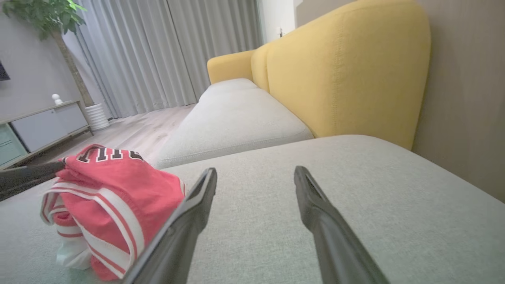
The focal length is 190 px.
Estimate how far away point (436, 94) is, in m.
0.53
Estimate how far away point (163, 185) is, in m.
0.25
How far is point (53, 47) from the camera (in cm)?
250.7
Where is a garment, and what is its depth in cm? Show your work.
Location: (114, 189)
Edges: (69, 267), (137, 152)
Apparent size = √((137 − 69)² + (267 − 152)²) = 134 px
Actual size ≈ 15.0 cm
Distance = focal length × actual size / apparent size = 190 × 15.0 / 134 = 21.3 cm
